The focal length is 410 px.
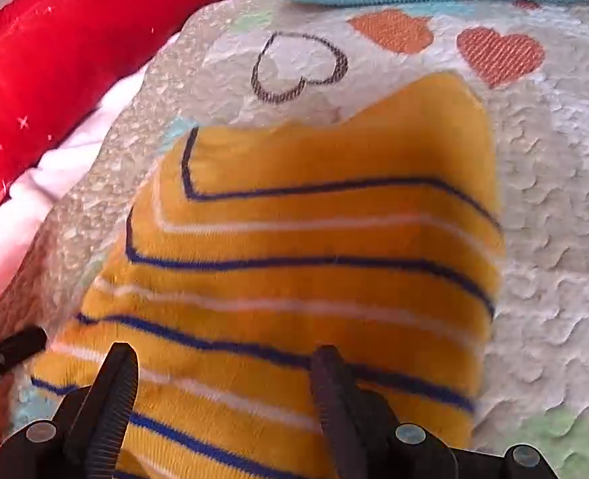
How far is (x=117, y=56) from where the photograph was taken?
51.7 cm

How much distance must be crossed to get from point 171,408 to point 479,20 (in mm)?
445

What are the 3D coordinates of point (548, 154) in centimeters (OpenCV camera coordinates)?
(18.0, -5.8, 24.4)

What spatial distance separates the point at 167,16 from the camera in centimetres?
57.0

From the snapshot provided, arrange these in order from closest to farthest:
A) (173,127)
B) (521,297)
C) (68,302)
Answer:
1. (521,297)
2. (68,302)
3. (173,127)

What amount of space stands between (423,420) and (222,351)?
83mm

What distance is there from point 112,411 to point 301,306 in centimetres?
8.7

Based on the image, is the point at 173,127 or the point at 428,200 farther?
the point at 173,127

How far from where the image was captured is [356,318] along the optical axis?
0.481 ft

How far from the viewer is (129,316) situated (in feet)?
0.561

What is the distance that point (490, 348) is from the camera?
181 mm

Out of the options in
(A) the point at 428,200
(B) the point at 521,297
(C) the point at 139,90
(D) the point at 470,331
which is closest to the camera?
(D) the point at 470,331

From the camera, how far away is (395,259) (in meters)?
0.153

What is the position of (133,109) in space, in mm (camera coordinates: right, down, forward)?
(-190, -159, 452)

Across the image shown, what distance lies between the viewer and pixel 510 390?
16.5cm

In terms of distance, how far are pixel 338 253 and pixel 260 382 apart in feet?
0.194

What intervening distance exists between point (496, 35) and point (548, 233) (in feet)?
0.795

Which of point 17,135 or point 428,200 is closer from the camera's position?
point 428,200

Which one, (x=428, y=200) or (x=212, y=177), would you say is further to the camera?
(x=212, y=177)

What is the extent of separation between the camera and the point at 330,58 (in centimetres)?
39.7

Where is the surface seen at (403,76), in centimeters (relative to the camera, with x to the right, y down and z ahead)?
(10.4, -14.7, 35.0)

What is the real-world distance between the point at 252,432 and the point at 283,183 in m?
0.118

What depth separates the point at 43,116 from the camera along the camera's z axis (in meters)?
0.438
